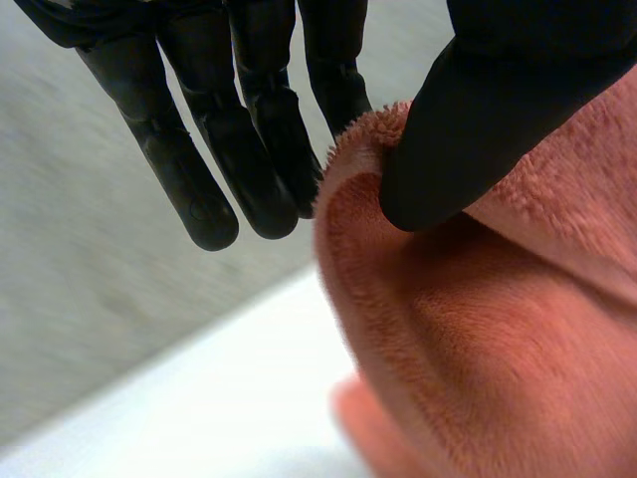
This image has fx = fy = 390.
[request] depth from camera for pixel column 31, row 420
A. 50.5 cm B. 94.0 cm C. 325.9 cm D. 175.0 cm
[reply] A. 50.5 cm
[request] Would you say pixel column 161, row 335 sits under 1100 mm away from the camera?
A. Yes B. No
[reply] A. Yes
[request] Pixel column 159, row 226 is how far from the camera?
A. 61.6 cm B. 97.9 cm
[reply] A. 61.6 cm
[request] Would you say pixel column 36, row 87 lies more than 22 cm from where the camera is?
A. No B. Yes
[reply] B. Yes
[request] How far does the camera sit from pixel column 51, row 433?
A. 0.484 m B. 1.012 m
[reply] A. 0.484 m
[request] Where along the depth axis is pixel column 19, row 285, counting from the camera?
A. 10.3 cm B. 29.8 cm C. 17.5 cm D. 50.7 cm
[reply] D. 50.7 cm
